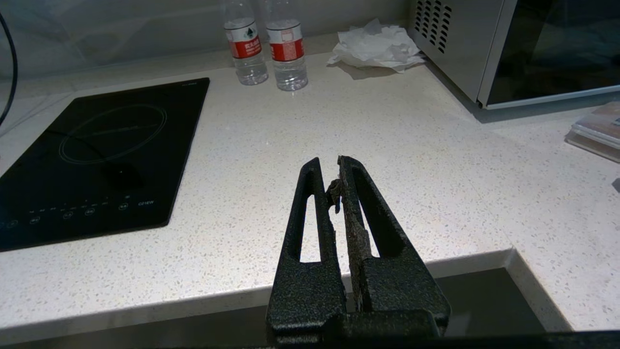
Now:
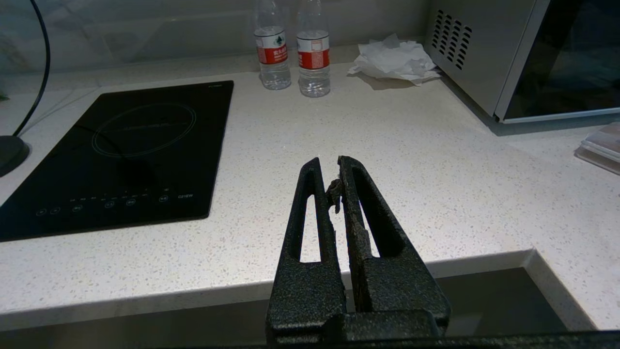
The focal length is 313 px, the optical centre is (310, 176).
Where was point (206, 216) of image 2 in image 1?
[166, 223]
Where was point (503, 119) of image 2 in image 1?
[486, 105]
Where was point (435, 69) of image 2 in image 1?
[419, 54]
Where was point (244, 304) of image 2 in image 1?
[204, 316]
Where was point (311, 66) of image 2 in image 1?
[283, 58]
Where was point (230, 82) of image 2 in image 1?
[206, 79]
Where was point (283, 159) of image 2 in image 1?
[252, 158]
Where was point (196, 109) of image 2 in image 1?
[168, 109]
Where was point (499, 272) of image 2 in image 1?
[478, 273]
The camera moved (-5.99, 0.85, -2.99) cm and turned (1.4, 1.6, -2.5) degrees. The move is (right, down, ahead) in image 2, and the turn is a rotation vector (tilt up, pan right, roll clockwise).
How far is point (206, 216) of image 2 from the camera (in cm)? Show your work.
Match in image 1: (166, 223)
Lens distortion: small
Corrected for the turn = (166, 223) rotated by (-1.4, -1.6, 2.5) degrees = (153, 225)
Shift in x = 153 − 206 = -53 px
Pixels from centre = 153 − 310 = -157 px
Depth = (focal length × move right − pixels from centre × move ahead) ÷ shift = (313 × (-5.99) − (-157) × (-2.99)) ÷ (-53) = (-1874.87 − 469.43) ÷ (-53) = -2344.3 ÷ (-53) = 44.2 cm
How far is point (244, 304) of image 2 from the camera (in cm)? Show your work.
Match in image 1: (204, 316)
Lens distortion: small
Corrected for the turn = (204, 316) rotated by (-1.4, -1.6, 2.5) degrees = (187, 322)
Shift in x = 187 − 244 = -57 px
Pixels from centre = 187 − 310 = -123 px
Depth = (focal length × move right − pixels from centre × move ahead) ÷ shift = (313 × (-5.99) − (-123) × (-2.99)) ÷ (-57) = (-1874.87 − 367.77) ÷ (-57) = -2242.64 ÷ (-57) = 39.3 cm
